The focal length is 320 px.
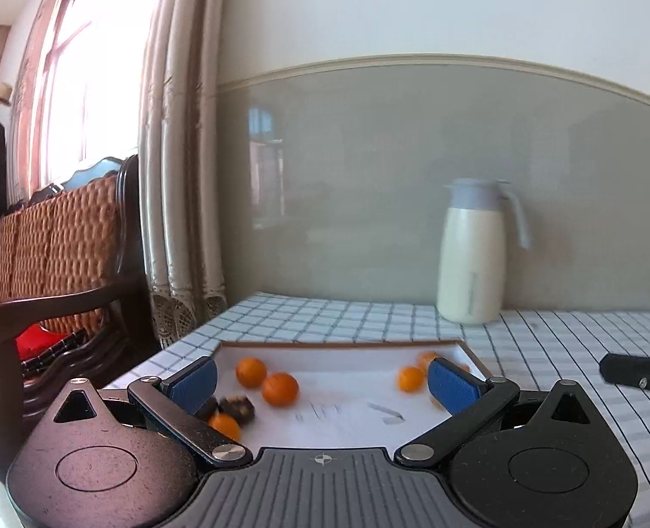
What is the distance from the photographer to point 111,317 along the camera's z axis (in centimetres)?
73.2

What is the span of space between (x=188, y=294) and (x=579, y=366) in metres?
0.825

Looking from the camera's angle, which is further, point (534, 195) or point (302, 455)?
point (534, 195)

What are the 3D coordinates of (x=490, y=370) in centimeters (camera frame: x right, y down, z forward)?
(24.3, 15.3, 40.7)

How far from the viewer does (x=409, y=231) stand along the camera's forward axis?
0.687 meters

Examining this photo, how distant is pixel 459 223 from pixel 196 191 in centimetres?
59.3

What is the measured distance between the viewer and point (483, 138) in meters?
0.601

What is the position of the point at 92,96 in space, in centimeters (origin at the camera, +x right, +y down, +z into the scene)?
(-108.5, -81.0, 106.2)

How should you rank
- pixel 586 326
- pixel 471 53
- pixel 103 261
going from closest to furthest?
1. pixel 586 326
2. pixel 471 53
3. pixel 103 261

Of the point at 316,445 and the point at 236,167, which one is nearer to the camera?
the point at 316,445

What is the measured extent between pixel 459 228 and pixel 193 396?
54.9 centimetres

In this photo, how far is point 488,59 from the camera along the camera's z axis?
1.823 ft

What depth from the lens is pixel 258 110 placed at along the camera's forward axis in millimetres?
740

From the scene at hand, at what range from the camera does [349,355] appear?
41.5cm

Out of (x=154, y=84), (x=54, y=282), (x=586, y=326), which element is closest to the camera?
(x=586, y=326)

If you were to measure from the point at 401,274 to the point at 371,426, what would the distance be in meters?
0.443

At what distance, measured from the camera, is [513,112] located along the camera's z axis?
0.567m

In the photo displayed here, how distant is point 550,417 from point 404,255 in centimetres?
65.1

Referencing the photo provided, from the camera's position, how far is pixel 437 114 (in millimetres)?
621

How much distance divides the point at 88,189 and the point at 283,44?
728 millimetres

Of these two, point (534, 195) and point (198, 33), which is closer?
point (534, 195)

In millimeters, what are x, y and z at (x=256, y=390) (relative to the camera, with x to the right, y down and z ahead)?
(-86, 157, 376)

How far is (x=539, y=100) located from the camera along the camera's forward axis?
1.765 feet
